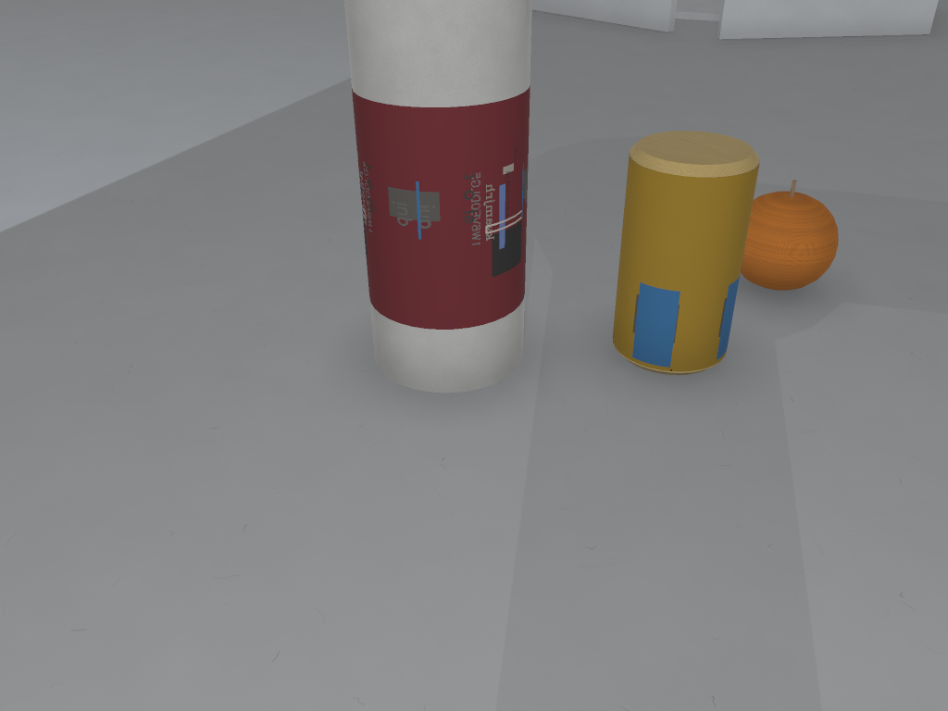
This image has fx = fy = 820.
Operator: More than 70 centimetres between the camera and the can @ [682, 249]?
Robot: No.
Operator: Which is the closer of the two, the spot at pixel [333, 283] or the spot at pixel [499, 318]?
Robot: The spot at pixel [499, 318].
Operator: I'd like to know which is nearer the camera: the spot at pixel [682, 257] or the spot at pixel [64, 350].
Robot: The spot at pixel [682, 257].
